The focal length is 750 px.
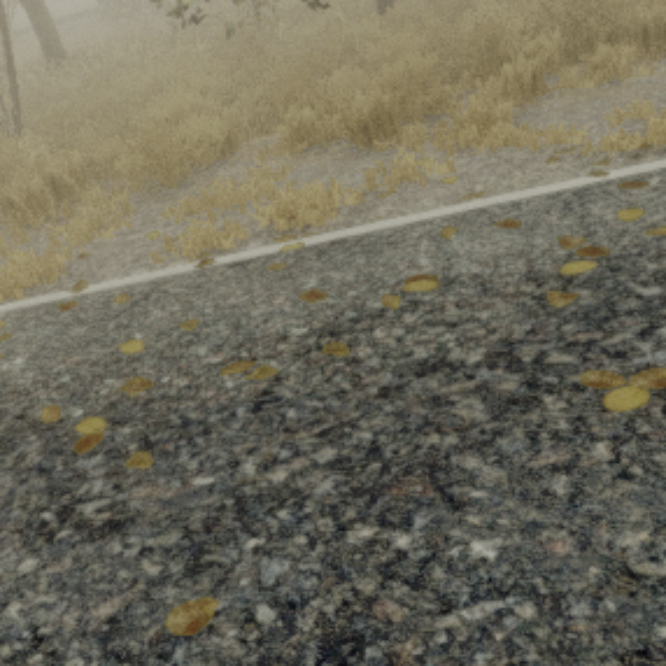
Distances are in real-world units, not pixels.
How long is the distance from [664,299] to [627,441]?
90 centimetres

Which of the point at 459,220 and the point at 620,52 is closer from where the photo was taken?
the point at 459,220

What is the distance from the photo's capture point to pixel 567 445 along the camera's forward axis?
234 cm

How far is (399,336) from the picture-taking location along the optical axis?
10.2 feet

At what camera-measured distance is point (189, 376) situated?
10.3 feet

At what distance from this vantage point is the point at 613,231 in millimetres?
3641

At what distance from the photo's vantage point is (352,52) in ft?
28.6

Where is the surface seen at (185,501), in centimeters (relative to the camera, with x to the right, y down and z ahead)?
(-49, 55, 240)

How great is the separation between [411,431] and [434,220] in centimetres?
203

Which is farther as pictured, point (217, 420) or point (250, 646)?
point (217, 420)

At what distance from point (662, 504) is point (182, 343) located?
82.7 inches

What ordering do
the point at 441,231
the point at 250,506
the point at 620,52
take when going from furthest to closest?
the point at 620,52, the point at 441,231, the point at 250,506

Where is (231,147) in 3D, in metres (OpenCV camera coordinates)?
(-1.01, -1.82, 7.14)

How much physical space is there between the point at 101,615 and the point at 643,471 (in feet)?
5.09

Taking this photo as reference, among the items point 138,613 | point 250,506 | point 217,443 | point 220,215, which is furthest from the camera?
point 220,215

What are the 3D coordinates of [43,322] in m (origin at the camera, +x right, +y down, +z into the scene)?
(-1.66, -0.06, 4.05)

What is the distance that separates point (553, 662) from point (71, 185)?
6.11 m

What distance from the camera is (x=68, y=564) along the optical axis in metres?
2.23

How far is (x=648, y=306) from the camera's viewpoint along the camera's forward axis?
298 cm

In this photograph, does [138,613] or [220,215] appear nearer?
[138,613]

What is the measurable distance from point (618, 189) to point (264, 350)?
2.16 m

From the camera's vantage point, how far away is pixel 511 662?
1.75m

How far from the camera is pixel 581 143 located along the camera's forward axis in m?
5.29
